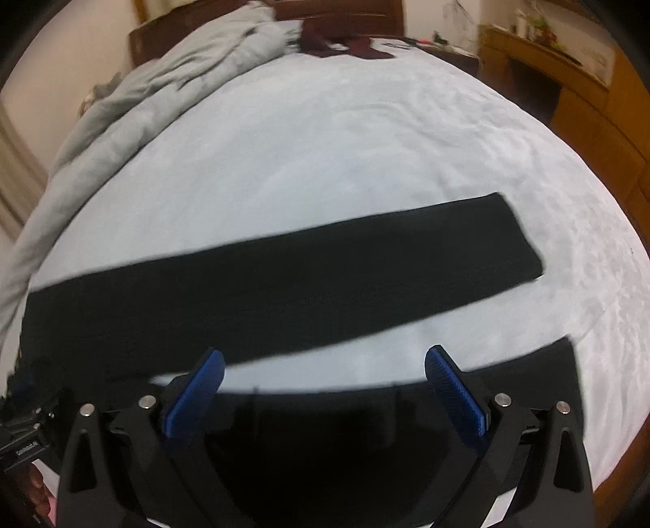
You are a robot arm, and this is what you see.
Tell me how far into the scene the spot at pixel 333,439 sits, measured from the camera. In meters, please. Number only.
0.152

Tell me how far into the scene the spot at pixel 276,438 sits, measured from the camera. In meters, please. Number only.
0.156

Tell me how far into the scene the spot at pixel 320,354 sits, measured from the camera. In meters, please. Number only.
0.194

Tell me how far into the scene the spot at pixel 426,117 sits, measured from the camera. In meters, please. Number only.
0.384

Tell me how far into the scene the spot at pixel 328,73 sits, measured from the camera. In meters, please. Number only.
0.595

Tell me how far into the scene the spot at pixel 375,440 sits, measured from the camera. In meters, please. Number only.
0.147

